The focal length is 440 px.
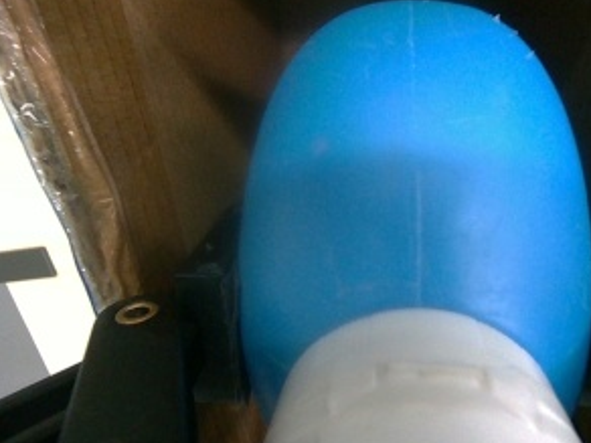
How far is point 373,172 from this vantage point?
0.070m

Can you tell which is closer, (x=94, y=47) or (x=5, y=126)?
(x=94, y=47)

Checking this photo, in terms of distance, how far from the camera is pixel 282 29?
0.658 feet

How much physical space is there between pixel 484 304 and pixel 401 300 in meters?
0.013

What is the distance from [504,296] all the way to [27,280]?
31.7 cm

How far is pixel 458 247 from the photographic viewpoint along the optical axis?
0.220 ft

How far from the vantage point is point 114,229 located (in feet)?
0.237

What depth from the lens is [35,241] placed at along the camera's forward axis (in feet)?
0.963

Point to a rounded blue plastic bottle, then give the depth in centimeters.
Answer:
[415, 174], 6.9 centimeters

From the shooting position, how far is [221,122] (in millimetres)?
122

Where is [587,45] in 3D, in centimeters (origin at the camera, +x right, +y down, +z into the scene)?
(6.7, -4.0, 9.2)

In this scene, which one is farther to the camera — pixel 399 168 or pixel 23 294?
pixel 23 294

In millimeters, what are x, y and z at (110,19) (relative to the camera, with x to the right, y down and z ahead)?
(-30, -33, 75)

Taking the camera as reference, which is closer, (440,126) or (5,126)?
(440,126)

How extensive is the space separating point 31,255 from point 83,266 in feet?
0.867

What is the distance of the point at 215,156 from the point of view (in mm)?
114

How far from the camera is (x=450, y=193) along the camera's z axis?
68 mm
